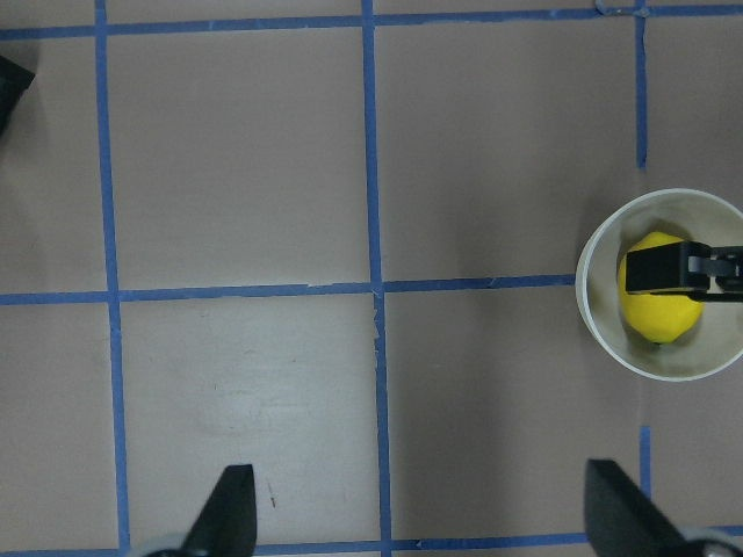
The lemon @ x=656, y=306 — depth? 434mm
Does the lemon @ x=656, y=306 appear on the left or right relative to the tool tip? right
How far must the jaws travel forward to reach the level of the bowl @ x=598, y=337? 257mm
Which way is the bowl @ x=598, y=337 from the gripper, left or right? right
